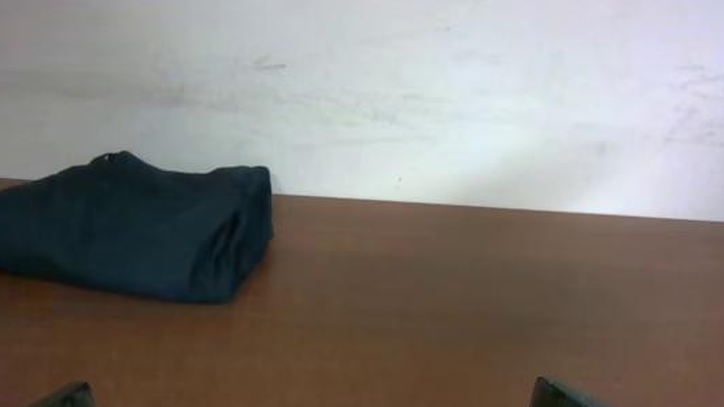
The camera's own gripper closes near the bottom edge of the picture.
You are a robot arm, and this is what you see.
Q: I need to line up with the navy garment at pixel (125, 226). How far sideways in inches? No need to be exact. Positive means right.
A: -7
Q: With 7 inches more along my pointing direction, would I still be short of the navy garment at pixel (125, 226)?
A: yep
